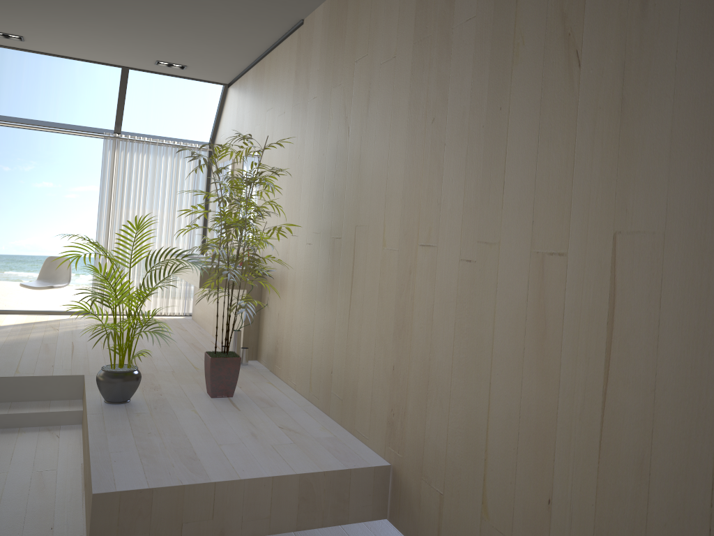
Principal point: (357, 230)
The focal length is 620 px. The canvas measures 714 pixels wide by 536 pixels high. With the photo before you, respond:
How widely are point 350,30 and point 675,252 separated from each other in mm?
2741

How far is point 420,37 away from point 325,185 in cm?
133

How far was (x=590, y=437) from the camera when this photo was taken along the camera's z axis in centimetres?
191

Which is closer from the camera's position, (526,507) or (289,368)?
(526,507)

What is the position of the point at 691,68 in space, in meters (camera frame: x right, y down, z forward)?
(0.91, -0.45, 1.69)

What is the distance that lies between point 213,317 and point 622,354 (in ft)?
16.5

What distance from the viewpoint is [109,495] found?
2489 mm

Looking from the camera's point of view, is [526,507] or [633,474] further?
[526,507]

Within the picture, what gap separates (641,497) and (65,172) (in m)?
17.0

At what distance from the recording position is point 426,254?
288 centimetres

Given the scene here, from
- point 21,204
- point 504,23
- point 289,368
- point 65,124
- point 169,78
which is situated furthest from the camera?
point 169,78

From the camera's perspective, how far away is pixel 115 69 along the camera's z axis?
16.7 meters

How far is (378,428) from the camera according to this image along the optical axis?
10.4 ft

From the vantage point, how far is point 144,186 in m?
7.26

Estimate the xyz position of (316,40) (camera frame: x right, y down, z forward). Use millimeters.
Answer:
(-296, -1378, 4478)

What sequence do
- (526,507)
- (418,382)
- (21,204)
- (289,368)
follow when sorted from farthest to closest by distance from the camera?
(21,204) > (289,368) > (418,382) > (526,507)

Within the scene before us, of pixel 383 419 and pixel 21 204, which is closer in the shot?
pixel 383 419

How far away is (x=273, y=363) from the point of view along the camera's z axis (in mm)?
4838

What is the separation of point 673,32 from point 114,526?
2.68 metres

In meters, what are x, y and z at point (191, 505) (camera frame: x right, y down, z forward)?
(-0.70, 1.17, 2.63)

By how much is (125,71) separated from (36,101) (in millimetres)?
11069

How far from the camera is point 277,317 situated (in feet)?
15.9

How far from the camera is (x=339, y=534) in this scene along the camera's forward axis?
282 centimetres
